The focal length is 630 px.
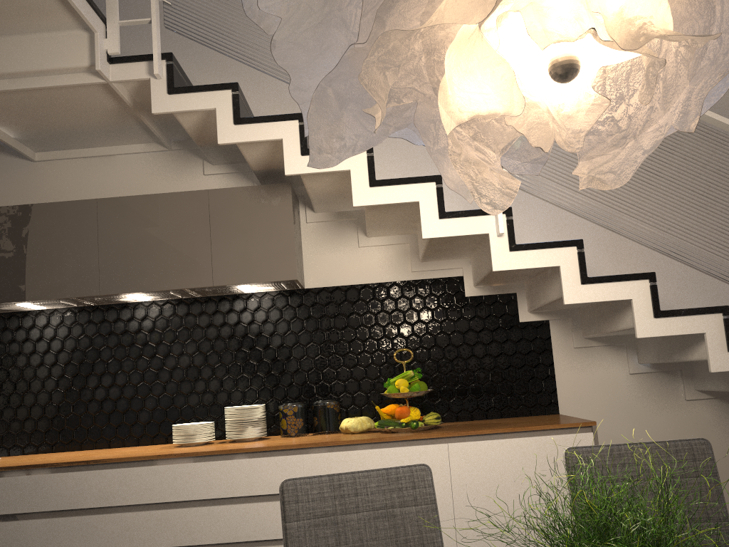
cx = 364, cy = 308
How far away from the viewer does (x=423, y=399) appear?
3568 mm

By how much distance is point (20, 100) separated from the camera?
10.2ft

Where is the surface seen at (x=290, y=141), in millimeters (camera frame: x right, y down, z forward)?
(-335, -751, 2840)

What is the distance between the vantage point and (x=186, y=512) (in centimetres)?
295

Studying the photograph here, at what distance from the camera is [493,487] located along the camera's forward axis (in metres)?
2.93

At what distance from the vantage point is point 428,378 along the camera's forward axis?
11.7 ft

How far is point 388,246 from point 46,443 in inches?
88.7

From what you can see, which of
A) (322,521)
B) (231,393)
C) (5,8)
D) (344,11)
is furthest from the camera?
(231,393)

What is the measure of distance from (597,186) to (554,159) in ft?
5.65

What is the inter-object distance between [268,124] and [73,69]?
3.02 ft

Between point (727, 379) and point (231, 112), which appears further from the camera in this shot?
point (727, 379)

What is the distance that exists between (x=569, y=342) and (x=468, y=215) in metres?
1.25

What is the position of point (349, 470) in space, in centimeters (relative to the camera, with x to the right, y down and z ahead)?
(-7, 76, 295)

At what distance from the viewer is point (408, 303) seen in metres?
3.63

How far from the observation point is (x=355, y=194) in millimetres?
2808

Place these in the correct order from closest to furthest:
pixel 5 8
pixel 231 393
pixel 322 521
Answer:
pixel 322 521, pixel 5 8, pixel 231 393

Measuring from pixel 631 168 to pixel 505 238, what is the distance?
1653mm

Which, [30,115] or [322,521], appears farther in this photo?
[30,115]

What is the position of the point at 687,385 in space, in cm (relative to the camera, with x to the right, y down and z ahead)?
(181, 43, 354)

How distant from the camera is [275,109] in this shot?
3.80 m

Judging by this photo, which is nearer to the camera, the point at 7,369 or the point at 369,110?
the point at 369,110

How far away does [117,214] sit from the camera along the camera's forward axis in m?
3.37

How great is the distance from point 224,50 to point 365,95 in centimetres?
181
